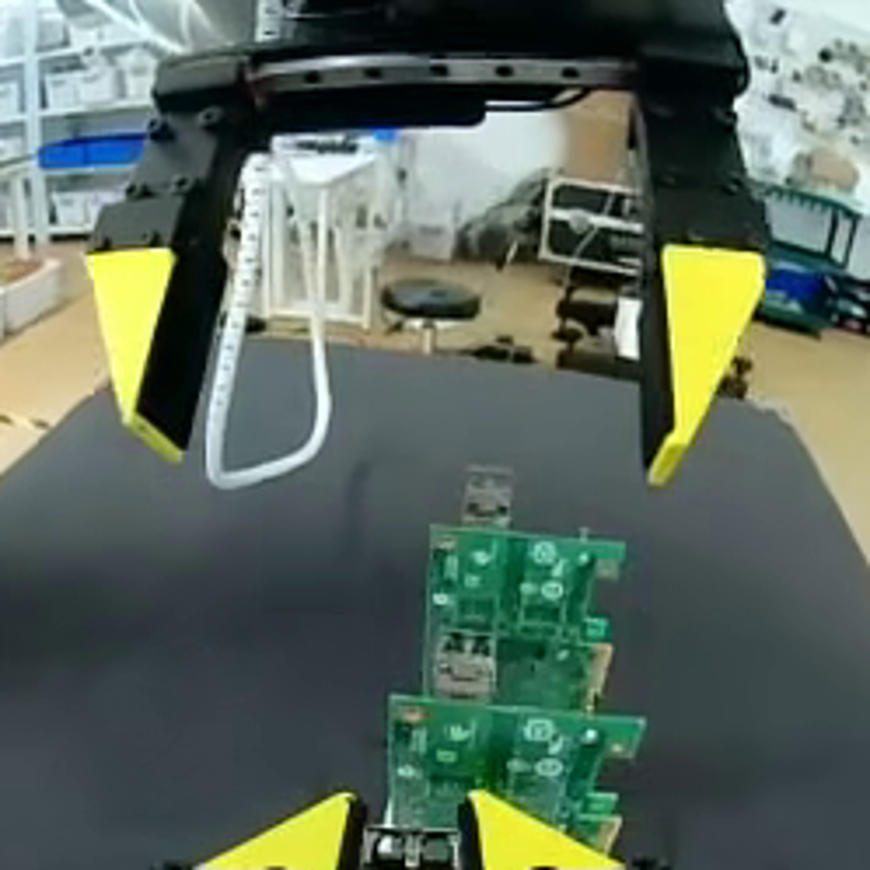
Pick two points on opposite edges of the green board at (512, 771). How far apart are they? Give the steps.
True span: about 5.7 cm
Edges: (391, 760), (596, 780)
Apparent span = sqrt((596 - 391)^2 + (780 - 760)^2) = 206 px
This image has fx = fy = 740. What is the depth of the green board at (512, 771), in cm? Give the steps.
Distance = focal length * true span / apparent span = 740 * 5.7 / 206 = 20.5 cm
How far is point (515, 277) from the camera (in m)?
3.727
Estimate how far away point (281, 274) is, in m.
2.968
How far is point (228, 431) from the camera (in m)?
0.595
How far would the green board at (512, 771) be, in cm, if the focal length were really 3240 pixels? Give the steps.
Distance = focal length * true span / apparent span = 3240 * 5.7 / 206 = 89.7 cm
